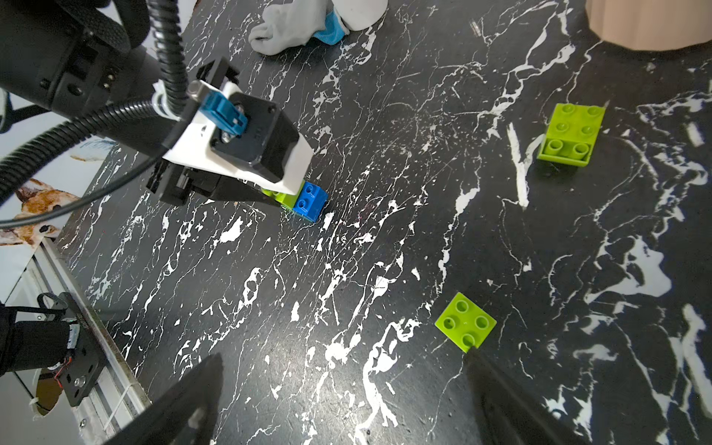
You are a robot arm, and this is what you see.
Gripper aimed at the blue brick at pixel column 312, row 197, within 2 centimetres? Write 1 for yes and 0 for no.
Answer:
0
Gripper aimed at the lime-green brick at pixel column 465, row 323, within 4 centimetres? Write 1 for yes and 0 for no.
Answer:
0
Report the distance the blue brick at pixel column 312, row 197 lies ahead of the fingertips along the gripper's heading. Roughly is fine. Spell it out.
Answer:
nineteen centimetres
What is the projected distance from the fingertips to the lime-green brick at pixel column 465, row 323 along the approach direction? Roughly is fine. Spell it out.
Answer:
eight centimetres
